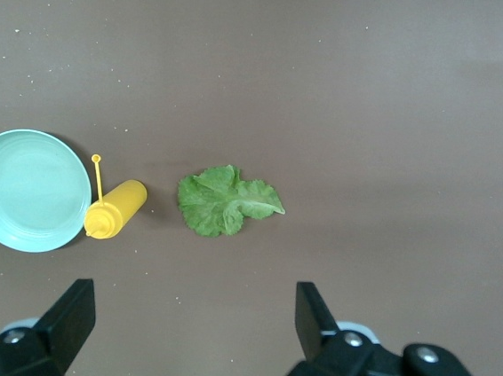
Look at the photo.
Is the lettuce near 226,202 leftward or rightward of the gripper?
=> right
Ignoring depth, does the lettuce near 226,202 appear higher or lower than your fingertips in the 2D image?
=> higher
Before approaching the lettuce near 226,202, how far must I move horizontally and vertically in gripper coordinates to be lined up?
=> right: 0.9 inches, down: 1.8 inches
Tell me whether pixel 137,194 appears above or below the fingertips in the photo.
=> above
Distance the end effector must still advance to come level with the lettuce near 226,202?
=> 15.0 inches
